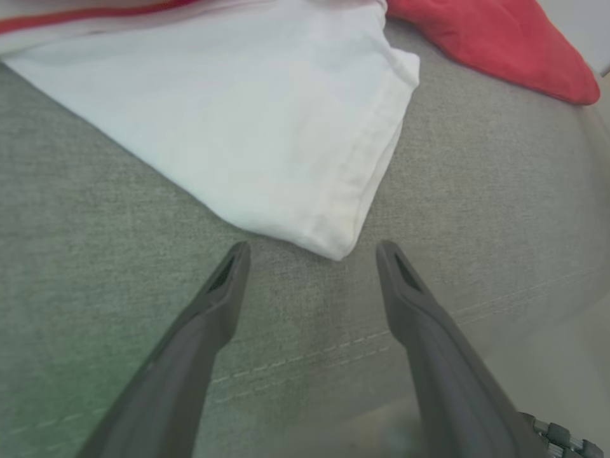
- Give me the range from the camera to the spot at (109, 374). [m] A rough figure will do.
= 0.08
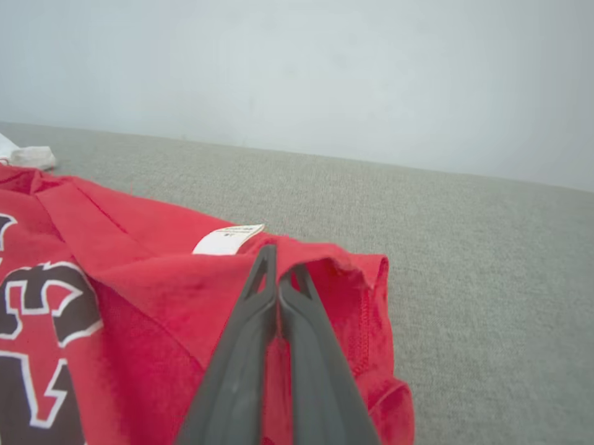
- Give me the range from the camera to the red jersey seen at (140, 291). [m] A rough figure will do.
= 0.13
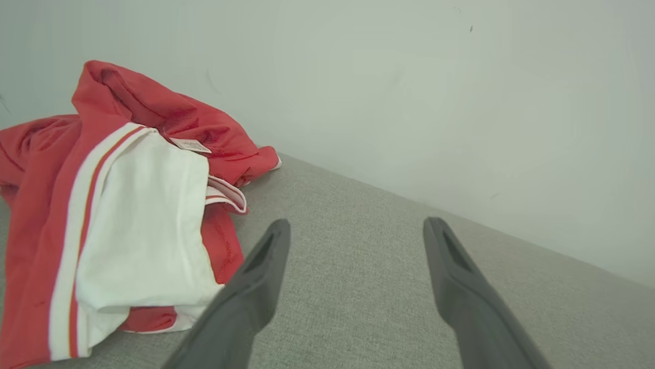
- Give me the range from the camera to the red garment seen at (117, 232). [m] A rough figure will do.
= 0.20
